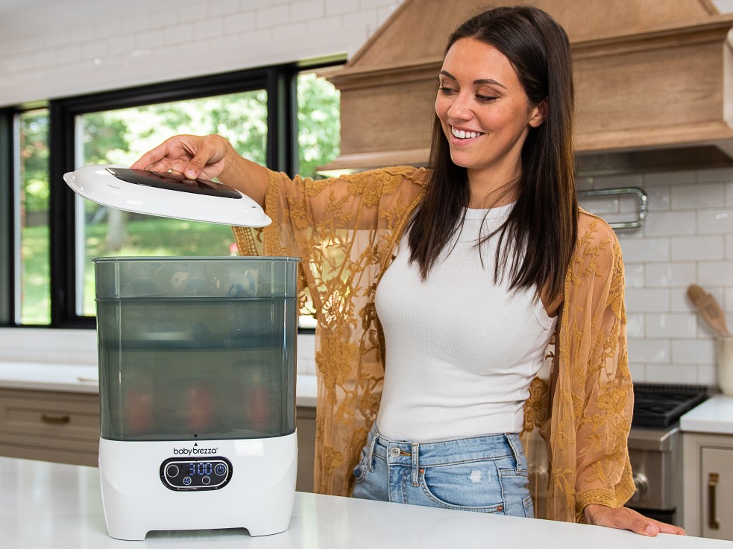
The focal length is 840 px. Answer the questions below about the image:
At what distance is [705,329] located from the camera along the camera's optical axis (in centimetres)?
249

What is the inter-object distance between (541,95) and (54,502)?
955 millimetres

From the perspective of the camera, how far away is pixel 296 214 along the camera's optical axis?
5.00ft

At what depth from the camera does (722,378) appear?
2396mm

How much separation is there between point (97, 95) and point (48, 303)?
3.25 feet

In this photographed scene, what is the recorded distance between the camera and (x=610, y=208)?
2626 mm

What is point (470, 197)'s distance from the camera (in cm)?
143

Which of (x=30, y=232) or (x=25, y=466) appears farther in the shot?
(x=30, y=232)

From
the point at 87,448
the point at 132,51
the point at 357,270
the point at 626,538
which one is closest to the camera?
the point at 626,538

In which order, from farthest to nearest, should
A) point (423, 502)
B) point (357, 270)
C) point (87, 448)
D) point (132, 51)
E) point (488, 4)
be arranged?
point (132, 51)
point (87, 448)
point (488, 4)
point (357, 270)
point (423, 502)

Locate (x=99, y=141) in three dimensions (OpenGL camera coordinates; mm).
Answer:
(-1205, 599, -3799)

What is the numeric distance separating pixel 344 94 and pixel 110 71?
1501mm

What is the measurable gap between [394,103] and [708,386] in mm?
1247

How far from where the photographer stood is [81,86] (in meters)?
3.69

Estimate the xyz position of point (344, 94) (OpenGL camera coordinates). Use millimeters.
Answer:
(-66, 547, -2565)

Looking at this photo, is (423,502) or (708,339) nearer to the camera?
(423,502)

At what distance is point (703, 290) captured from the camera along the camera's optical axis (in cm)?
249

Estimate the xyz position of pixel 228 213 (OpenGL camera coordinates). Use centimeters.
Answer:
(-16, 7, -100)

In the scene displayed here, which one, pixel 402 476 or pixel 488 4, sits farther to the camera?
pixel 488 4

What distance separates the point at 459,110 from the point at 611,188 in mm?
1419

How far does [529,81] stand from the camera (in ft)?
4.43

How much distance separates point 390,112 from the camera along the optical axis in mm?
2475

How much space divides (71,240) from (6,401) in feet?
3.23
